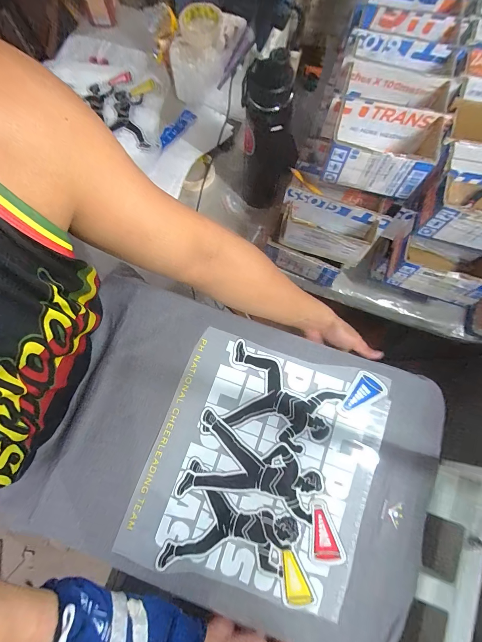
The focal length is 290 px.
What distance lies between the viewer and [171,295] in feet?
1.693

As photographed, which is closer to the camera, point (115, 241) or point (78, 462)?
point (115, 241)

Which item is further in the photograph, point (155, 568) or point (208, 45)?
point (208, 45)

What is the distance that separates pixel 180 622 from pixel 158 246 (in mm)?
456

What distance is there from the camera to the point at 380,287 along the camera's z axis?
26.39 inches

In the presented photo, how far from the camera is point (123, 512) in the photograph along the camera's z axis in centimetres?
39.6

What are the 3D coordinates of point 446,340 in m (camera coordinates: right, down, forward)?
(0.475, 0.054, 0.698)

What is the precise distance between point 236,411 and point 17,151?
384 mm

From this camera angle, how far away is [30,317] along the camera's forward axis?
233 mm

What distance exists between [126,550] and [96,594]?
0.322 feet

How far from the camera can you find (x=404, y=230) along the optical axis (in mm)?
580

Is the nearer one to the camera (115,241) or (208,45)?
(115,241)

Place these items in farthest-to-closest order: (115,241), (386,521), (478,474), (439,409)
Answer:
(478,474) > (439,409) > (386,521) > (115,241)

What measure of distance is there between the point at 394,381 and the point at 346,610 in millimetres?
330

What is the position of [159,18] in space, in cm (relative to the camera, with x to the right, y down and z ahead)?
(-19.9, -71.5, 77.0)

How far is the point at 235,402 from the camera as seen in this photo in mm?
452

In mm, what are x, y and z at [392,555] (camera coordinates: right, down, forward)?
(220, 345, 400)

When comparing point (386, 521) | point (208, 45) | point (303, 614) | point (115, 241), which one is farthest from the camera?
point (208, 45)

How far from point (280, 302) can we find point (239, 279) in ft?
0.266

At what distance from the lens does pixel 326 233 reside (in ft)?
1.742

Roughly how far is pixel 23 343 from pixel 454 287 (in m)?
0.626

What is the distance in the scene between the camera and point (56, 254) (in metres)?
0.238

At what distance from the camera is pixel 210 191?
0.743 metres
